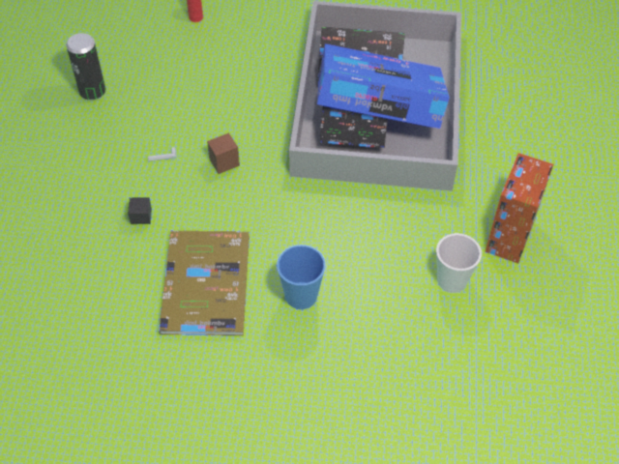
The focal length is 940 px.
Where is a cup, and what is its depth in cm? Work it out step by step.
Pixel: (301, 271)
Edges: (291, 305), (306, 245)
Size in the image = sqrt((306 - 291)^2 + (305 - 245)^2) = 62 px
Physical size: about 10.4 cm
Distance from the camera = focal length * physical size / size in the image = 940 * 10.4 / 62 = 157.7 cm
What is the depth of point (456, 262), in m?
1.603
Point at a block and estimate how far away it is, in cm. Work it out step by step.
Pixel: (139, 211)
Edges: (139, 197), (139, 223)
Size in the image = 223 - 197 = 26 px
Physical size: about 4.6 cm
Distance from the camera = focal length * physical size / size in the image = 940 * 4.6 / 26 = 166.3 cm
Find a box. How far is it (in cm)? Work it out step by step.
Pixel: (382, 86)
Edges: (319, 73), (447, 99)
Size in the image = sqrt((447 - 319)^2 + (99 - 73)^2) = 131 px
Physical size: about 23.1 cm
Distance from the camera = focal length * physical size / size in the image = 940 * 23.1 / 131 = 165.8 cm
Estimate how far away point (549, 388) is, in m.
1.490
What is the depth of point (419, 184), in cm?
171.3
